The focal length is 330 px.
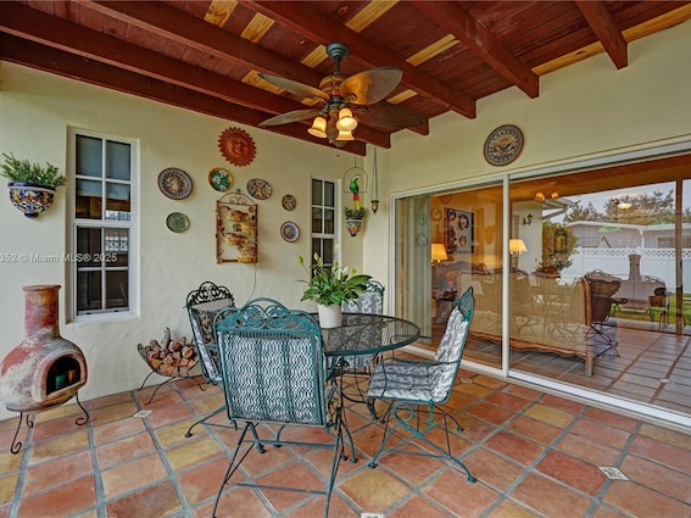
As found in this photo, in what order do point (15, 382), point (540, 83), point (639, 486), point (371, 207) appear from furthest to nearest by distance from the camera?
point (371, 207)
point (540, 83)
point (15, 382)
point (639, 486)

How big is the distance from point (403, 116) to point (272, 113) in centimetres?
182

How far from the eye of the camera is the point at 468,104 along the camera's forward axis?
11.5 feet

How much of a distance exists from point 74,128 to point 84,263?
3.84 ft

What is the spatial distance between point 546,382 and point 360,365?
1.90m

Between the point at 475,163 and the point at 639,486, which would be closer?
the point at 639,486

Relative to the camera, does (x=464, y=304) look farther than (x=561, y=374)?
No

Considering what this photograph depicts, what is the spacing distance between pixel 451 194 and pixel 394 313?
5.87 feet

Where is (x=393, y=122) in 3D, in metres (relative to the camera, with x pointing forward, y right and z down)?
(2.49, 0.36, -1.03)

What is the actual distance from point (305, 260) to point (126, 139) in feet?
7.33

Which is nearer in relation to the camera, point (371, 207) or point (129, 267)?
point (129, 267)

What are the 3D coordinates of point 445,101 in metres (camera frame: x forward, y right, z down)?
(3.24, 0.98, -1.54)

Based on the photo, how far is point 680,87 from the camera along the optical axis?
2.42 metres

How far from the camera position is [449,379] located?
197 cm

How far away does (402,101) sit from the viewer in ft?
12.1

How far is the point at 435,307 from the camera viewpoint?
4480mm

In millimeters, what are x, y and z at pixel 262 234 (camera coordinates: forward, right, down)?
(3961, -982, -291)

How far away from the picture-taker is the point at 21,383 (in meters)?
2.25

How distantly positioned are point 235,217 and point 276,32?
185cm

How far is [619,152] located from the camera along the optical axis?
2.70 metres

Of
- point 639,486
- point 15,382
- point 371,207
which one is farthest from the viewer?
point 371,207

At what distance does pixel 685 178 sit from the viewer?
105 inches

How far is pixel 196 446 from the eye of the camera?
223 centimetres
